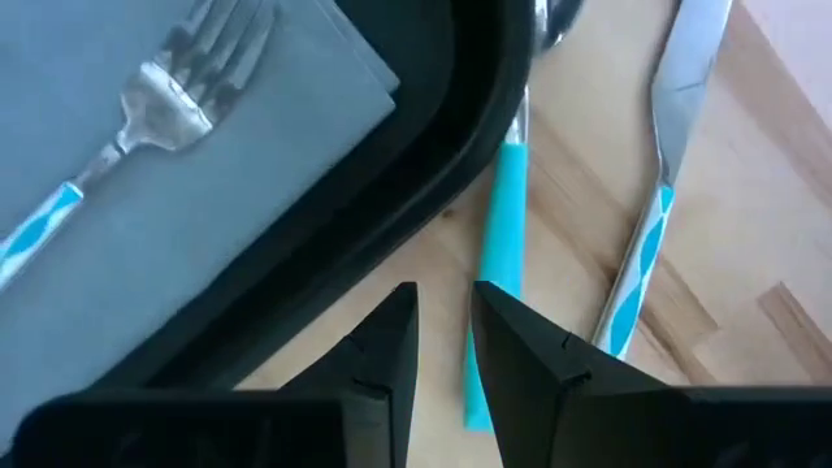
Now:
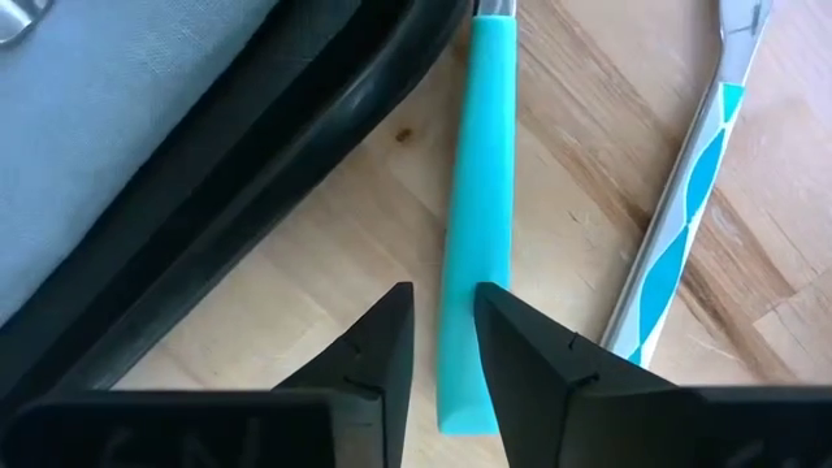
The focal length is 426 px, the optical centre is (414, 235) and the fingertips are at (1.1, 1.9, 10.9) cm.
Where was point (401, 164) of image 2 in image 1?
[444, 233]
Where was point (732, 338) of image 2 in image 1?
[677, 361]
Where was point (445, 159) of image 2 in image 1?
[476, 231]
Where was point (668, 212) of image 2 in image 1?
[629, 269]
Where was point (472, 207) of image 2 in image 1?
[495, 264]
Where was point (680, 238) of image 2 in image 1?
[638, 287]
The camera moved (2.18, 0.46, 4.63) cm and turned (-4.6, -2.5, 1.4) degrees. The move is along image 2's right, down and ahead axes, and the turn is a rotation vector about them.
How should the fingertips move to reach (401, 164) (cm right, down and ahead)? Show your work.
Same point in image 1: (444, 233)
Lens distortion: small
Corrected for the turn = (444, 233) rotated by (4.6, 2.5, -1.4) degrees = (462, 198)
Parallax in x = 462 - 401 = 61 px
Pixels from centre = 462 - 414 = 48 px
Depth = (focal length * move right - pixels from centre * move ahead) / parallax = (426 * 2.18 - 48 * 4.63) / 61 = (928.68 - 222.24) / 61 = 706.44 / 61 = 11.6 cm
Right of the camera = (x - centre x) * depth / focal length = (401 - 414) * 11.6 / 426 = -0.4 cm
Down from the camera = (y - centre y) * depth / focal length = (164 - 235) * 11.6 / 426 = -1.9 cm
From the fingertips = (right, down, depth) - fingertips = (-0.4, -1.9, 11.6) - (1.1, 1.9, 10.9) = (-1.5, -3.8, 0.7) cm
Between the fingers? no
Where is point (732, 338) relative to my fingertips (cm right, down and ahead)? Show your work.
Same point in image 1: (677, 361)
Lens distortion: small
Corrected for the turn = (677, 361) rotated by (4.6, 2.5, -1.4) degrees = (700, 321)
Parallax in x = 700 - 732 = -32 px
Pixels from centre = 700 - 414 = 286 px
Depth = (focal length * move right - pixels from centre * move ahead) / parallax = (426 * 2.18 - 286 * 4.63) / (-32) = (928.68 - 1324.18) / (-32) = -395.5 / (-32) = 12.4 cm
Right of the camera ~ 9.5 cm
Down from the camera ~ 3.0 cm
From the fingertips = (right, down, depth) - fingertips = (9.5, 3.0, 12.4) - (1.1, 1.9, 10.9) = (8.4, 1.1, 1.5) cm
Between the fingers? no
